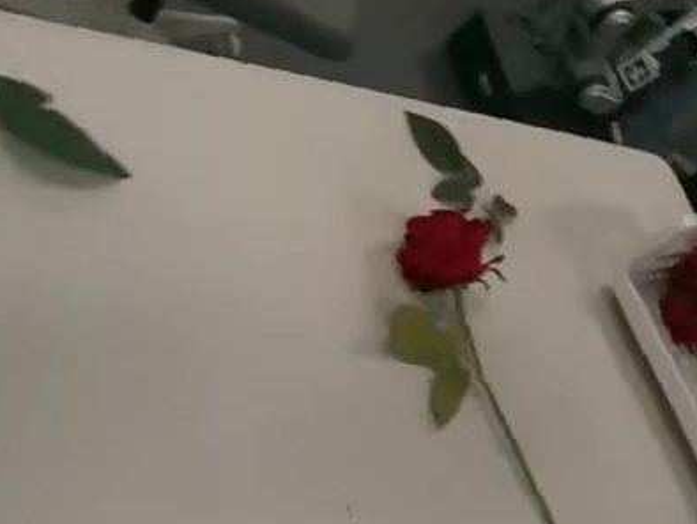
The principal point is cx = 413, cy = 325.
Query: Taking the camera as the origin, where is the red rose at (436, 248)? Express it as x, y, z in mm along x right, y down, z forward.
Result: 18, -61, 546
